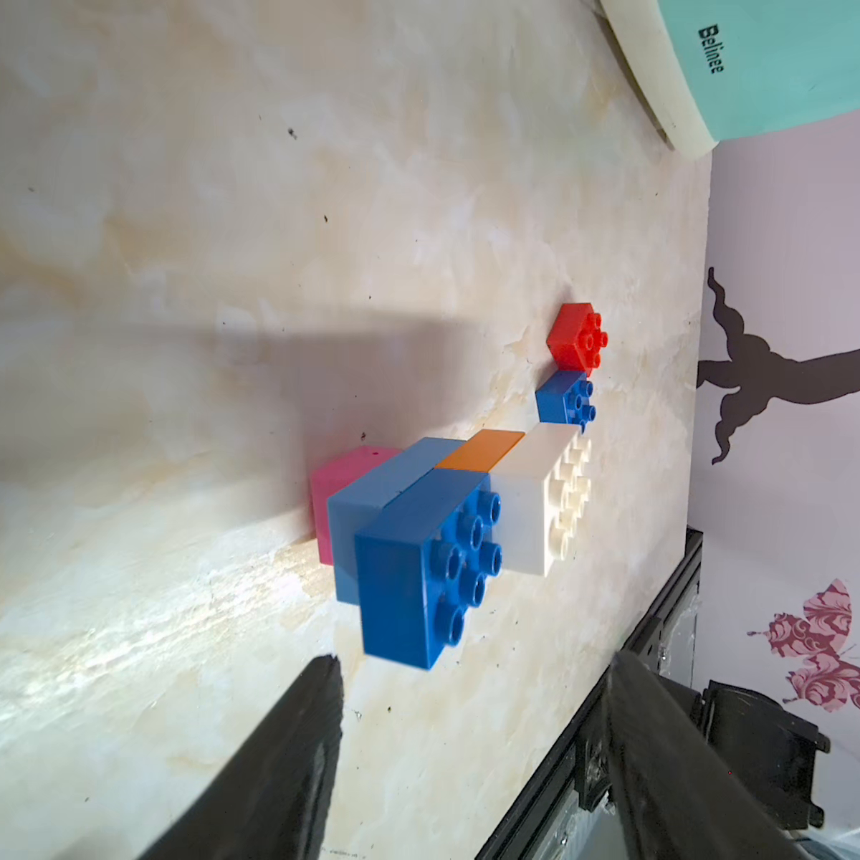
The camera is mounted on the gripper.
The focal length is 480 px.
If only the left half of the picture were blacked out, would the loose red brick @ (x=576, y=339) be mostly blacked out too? no
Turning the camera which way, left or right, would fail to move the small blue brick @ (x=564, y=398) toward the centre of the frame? left
